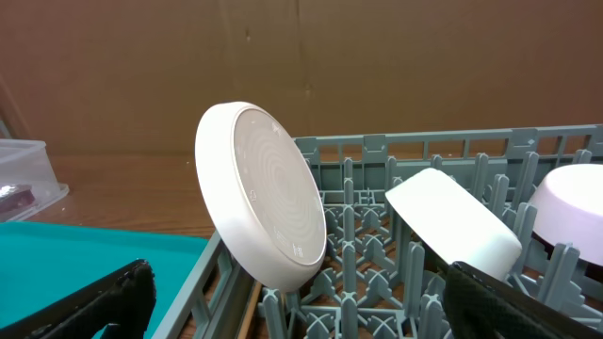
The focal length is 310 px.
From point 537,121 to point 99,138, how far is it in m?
0.953

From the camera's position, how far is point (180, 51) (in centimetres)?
61.6

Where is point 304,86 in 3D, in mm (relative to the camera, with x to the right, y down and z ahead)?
(12, -158, 591)

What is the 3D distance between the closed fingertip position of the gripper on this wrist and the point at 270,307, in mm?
141

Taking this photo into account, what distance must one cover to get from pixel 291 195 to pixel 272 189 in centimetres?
3.4

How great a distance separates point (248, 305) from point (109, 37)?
0.640 m

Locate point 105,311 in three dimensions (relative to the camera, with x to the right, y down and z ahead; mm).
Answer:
(-47, 35, 73)

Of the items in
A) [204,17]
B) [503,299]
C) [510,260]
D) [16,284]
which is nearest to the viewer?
[503,299]

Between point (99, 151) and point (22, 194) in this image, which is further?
point (99, 151)

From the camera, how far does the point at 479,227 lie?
0.719 ft

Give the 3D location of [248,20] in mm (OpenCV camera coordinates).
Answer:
(-93, -272, 561)

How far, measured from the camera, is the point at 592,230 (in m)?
0.254

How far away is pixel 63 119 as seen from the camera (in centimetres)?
76.7

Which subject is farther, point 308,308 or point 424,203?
point 308,308

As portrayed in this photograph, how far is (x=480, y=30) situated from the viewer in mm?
490

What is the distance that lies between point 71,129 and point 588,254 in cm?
99.4

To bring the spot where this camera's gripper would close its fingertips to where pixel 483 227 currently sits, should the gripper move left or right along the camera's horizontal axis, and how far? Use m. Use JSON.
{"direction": "right", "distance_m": 0.134}

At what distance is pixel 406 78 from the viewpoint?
0.545 metres

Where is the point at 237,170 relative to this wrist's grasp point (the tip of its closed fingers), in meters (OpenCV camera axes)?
(-0.044, -0.033, 0.126)

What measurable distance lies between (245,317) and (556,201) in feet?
0.994

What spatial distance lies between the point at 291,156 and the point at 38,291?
33.9 cm

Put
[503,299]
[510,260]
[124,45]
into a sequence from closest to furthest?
[503,299], [510,260], [124,45]

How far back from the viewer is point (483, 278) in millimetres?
80

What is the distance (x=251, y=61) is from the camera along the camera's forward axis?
0.593 meters

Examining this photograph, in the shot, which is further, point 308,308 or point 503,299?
point 308,308

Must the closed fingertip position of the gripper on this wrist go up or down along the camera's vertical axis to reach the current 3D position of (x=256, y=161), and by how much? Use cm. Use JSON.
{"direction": "up", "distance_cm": 4.0}

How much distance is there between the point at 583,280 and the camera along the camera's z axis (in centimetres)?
28.1
